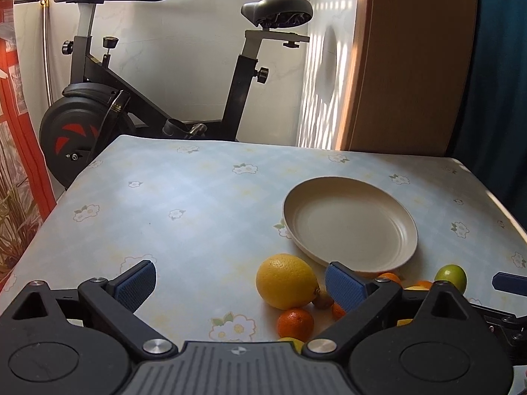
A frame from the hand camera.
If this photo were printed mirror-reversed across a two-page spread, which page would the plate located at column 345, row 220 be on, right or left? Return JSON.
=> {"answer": "left"}
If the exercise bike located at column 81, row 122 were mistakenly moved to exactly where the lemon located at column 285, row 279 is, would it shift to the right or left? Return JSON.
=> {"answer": "right"}
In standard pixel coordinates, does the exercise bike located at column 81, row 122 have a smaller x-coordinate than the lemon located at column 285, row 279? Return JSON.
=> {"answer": "yes"}
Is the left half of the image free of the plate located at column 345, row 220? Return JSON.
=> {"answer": "yes"}
